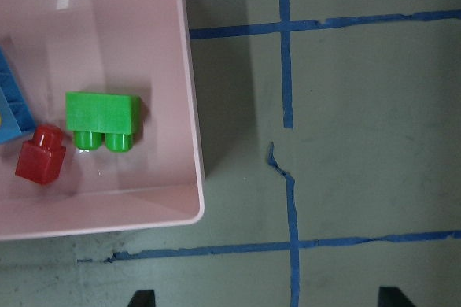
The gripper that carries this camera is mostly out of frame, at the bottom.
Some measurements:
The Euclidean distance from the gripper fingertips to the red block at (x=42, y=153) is 30cm.
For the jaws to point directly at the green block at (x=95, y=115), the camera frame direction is up.
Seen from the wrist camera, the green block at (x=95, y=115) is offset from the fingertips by 15cm left.
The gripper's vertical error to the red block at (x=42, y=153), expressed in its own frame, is 5cm up.
